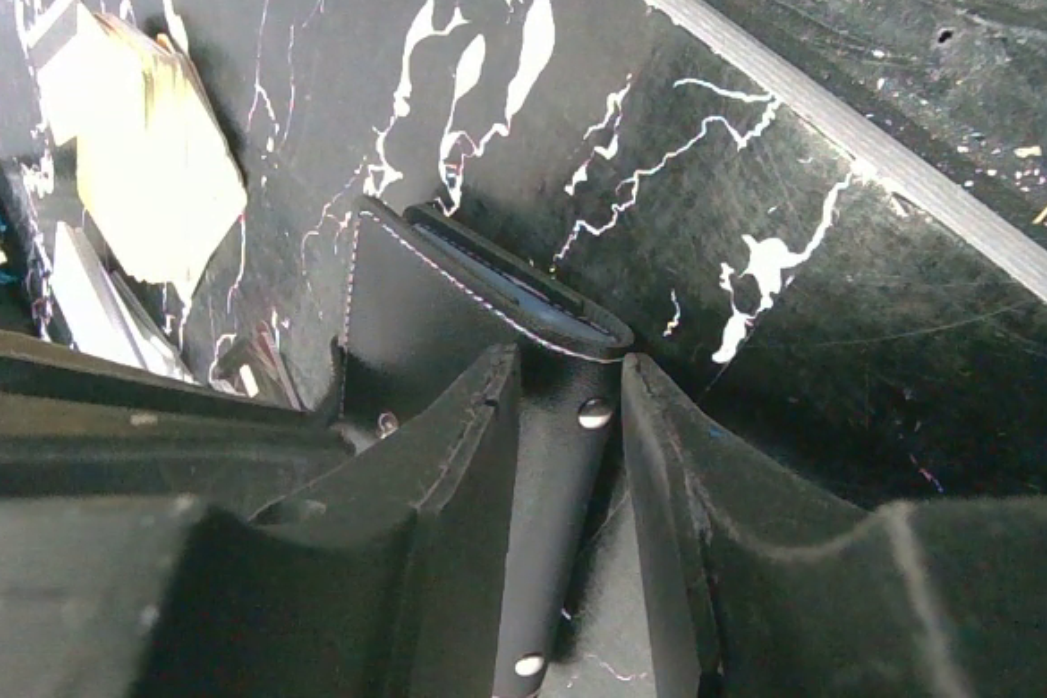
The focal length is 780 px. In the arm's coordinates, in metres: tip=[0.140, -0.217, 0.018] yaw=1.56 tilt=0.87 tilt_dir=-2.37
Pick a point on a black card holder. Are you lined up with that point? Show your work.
Black card holder: at (446, 296)
Spot straight below the gripper: (569, 367)
Offset right in the picture ≈ -0.030 m
Offset up in the picture ≈ 0.009 m
Picture right, in the arm's axes = (cos(yaw), sin(yaw)) = (cos(1.56), sin(1.56)) = (0.011, 1.000)
Picture up, in the arm's axes = (-sin(yaw), cos(yaw)) = (-1.000, 0.011)
Move = offset right × picture right + offset up × picture up = -0.030 × (0.011, 1.000) + 0.009 × (-1.000, 0.011) = (-0.009, -0.030) m
Goal = tip + move = (0.140, -0.217) + (-0.009, -0.030) = (0.131, -0.247) m
Distance to move = √((-0.009)² + (-0.030)²) = 0.031 m
Lined up (within 0.02 m)? 0.031 ≥ 0.02, so no
